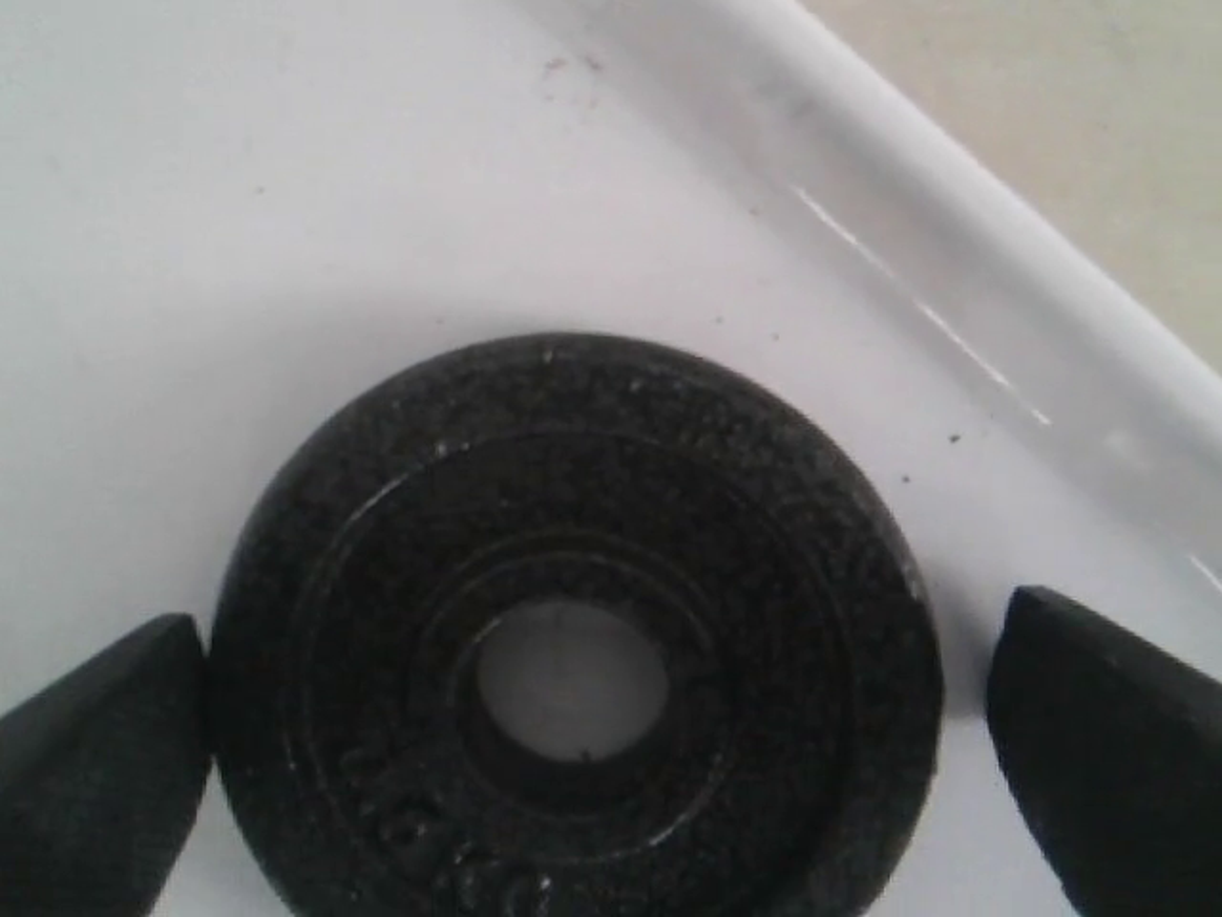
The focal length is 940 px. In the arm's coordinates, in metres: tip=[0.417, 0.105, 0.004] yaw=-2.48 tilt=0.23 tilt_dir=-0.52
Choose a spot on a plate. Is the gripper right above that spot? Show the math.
Plate: pixel (766, 518)
Spot straight below the gripper: (621, 667)
Gap right in the picture ≈ 0.017 m
Gap up in the picture ≈ 0.022 m
Picture right, in the arm's axes = (cos(yaw), sin(yaw)) = (cos(-2.48), sin(-2.48)) = (-0.789, -0.614)
Picture up, in the arm's axes = (-sin(yaw), cos(yaw)) = (0.614, -0.789)
Move = gap right · picture right + gap up · picture up = 0.017 · (-0.789, -0.614) + 0.022 · (0.614, -0.789) = (0.000, -0.028) m
New position = tip + move = (0.417, 0.105) + (0.000, -0.028) = (0.417, 0.077) m
Length of the move = √(0.000² + (-0.028)²) = 0.028 m
Lined up (within 0.02 m)? 0.028 ≥ 0.02, so no
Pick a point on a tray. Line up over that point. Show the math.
Tray: pixel (287, 190)
Spot straight below the gripper: (621, 667)
Gap right in the picture ≈ -0.046 m
Gap up in the picture ≈ 0.061 m
Picture right, in the arm's axes = (cos(yaw), sin(yaw)) = (cos(-2.48), sin(-2.48)) = (-0.789, -0.614)
Picture up, in the arm's axes = (-sin(yaw), cos(yaw)) = (0.614, -0.789)
Move = gap right · picture right + gap up · picture up = -0.046 · (-0.789, -0.614) + 0.061 · (0.614, -0.789) = (0.074, -0.020) m
New position = tip + move = (0.417, 0.105) + (0.074, -0.020) = (0.491, 0.085) m
Length of the move = √(0.074² + (-0.020)²) = 0.077 m
Lined up before moving (within 0.02 m)? 0.077 ≥ 0.02, so no
